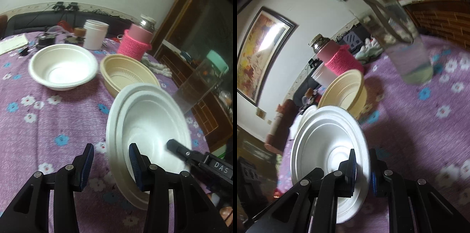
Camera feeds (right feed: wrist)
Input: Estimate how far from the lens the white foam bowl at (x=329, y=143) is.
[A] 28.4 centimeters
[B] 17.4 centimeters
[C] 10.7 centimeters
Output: B
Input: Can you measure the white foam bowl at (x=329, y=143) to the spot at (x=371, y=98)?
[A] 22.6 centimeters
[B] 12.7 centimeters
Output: B
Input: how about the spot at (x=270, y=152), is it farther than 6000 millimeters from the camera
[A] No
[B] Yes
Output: A
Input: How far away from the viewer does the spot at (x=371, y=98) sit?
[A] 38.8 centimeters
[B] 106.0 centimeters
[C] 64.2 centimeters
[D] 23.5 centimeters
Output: D
